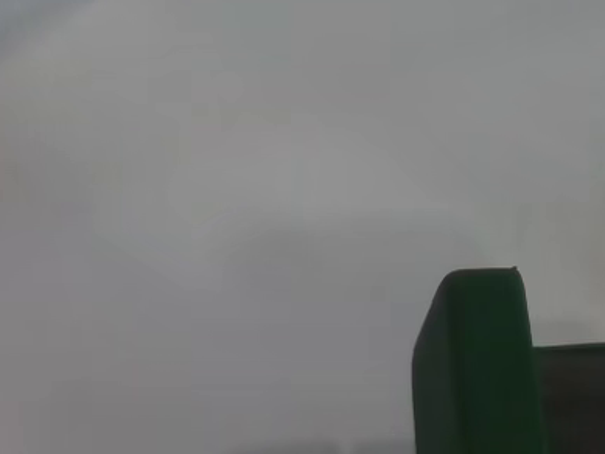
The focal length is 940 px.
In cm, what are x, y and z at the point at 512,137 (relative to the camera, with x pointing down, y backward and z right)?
(-3.8, -40.5, 8.9)

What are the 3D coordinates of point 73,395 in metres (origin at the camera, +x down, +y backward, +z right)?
(0.058, -0.327, -0.078)

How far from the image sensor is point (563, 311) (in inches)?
14.11

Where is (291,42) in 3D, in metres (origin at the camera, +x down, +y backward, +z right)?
(-0.084, -0.426, -0.005)

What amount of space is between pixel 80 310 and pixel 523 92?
0.213 m

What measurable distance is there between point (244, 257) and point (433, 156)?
0.094 meters

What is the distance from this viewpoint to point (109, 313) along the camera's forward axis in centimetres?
34.5

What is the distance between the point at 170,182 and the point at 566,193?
161 millimetres

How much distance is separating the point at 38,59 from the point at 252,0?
0.337 feet

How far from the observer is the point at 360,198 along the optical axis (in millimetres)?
381

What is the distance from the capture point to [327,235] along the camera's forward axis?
1.213ft

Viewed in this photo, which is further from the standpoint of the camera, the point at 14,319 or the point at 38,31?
the point at 38,31

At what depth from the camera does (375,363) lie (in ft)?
1.119

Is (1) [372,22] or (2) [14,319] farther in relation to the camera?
(1) [372,22]

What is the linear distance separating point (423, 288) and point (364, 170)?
2.31 inches

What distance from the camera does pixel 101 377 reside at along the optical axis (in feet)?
1.086

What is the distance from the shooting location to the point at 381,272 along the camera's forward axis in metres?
0.362

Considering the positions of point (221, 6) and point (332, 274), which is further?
point (221, 6)

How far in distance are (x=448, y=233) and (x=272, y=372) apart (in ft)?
0.300

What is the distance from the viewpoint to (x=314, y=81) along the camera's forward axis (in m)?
0.414

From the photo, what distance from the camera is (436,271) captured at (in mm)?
364
